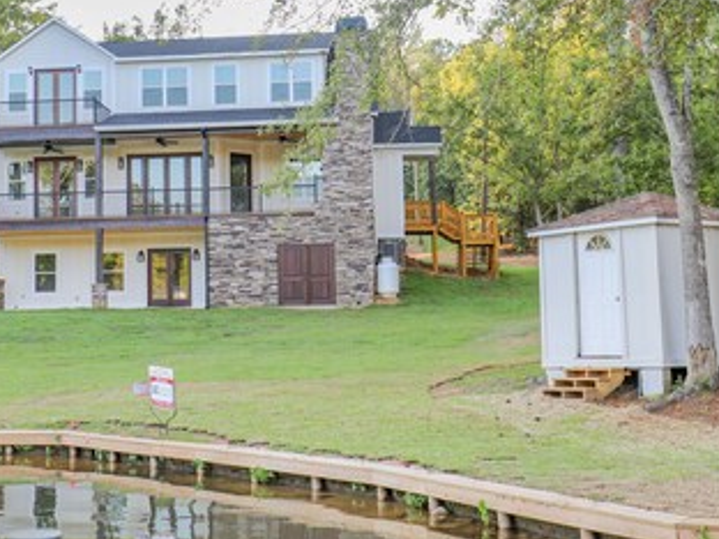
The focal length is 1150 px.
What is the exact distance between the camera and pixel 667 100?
13.6m

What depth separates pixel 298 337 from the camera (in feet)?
69.6

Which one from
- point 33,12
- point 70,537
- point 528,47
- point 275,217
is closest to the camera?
point 70,537

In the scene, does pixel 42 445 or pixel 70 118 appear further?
pixel 70 118

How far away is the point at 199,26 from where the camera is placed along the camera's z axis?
37.7 feet

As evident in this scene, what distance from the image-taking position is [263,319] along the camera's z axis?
77.7 ft

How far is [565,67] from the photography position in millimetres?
17281

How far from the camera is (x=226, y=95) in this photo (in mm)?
26434

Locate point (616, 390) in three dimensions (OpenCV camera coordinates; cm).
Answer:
(308, 145, 1443)

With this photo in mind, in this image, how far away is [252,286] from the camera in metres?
25.8

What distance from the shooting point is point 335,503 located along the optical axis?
33.1 ft

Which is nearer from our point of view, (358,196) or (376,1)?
(376,1)

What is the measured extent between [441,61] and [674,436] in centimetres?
483

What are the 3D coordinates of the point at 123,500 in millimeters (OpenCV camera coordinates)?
(-2100, 2060, 10137)

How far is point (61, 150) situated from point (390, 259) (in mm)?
8438

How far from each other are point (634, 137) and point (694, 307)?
12.9m

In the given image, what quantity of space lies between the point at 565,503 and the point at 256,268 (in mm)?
17949

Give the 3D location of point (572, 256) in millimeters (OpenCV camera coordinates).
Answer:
(2633, -169, 14692)

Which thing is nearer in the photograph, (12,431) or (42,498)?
(42,498)

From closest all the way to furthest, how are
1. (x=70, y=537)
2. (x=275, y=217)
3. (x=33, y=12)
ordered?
(x=70, y=537) → (x=275, y=217) → (x=33, y=12)

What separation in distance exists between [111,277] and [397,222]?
688 cm

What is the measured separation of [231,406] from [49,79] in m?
14.8

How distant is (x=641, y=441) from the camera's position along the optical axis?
1152 centimetres
